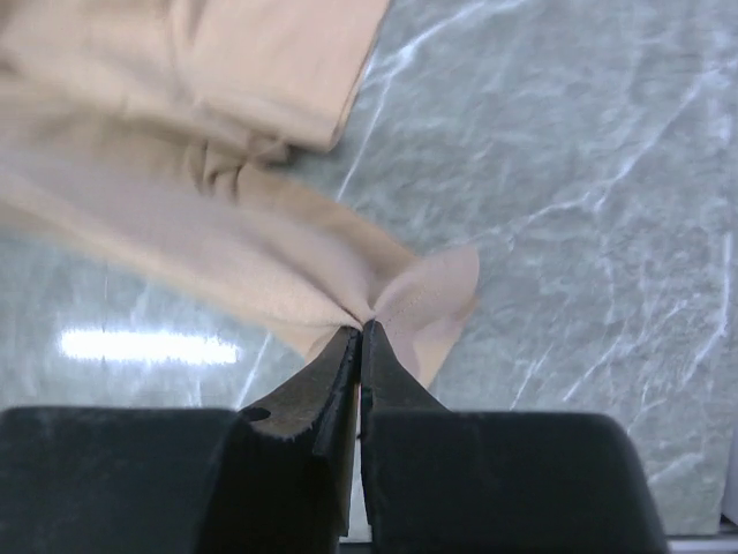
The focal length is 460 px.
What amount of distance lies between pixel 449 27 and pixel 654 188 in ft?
0.78

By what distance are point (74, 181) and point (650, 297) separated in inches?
19.83

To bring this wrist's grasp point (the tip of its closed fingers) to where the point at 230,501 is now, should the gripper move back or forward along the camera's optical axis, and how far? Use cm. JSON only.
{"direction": "back", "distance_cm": 11.5}

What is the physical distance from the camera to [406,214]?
1.267 feet

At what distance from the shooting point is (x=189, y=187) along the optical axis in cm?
35.6

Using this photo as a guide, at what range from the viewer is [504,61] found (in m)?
0.38

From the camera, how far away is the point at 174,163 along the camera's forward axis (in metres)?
0.36

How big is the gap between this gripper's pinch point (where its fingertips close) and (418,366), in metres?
0.26

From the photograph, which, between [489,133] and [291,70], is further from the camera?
[489,133]

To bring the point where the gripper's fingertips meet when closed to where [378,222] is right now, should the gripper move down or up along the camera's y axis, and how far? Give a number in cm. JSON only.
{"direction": "up", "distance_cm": 6.3}

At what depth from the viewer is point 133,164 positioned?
352 millimetres

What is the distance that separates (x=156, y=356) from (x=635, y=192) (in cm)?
44.5

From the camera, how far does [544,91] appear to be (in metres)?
0.39

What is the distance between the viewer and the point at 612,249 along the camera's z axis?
41.6cm

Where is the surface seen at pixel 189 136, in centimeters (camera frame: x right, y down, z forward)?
(-14.4, -10.5, 34.4)

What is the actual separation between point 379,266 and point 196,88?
0.20 m

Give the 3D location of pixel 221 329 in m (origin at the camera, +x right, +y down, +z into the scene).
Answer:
(-0.130, 0.046, 0.376)

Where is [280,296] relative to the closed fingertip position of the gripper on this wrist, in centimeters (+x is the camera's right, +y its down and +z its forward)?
(-6.6, -0.3, 18.5)

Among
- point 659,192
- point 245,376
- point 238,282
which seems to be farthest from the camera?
point 659,192

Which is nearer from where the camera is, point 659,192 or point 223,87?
point 223,87

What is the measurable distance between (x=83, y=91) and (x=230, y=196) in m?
0.13

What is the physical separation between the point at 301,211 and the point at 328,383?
29.3 cm

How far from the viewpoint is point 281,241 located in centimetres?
34.8

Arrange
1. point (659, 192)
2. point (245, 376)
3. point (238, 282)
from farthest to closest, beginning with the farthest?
1. point (659, 192)
2. point (245, 376)
3. point (238, 282)

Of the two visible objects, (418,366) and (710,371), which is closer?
(418,366)

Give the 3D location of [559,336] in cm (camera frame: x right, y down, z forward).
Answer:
(16.8, 5.7, 41.8)

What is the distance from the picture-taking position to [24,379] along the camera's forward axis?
35.8 centimetres
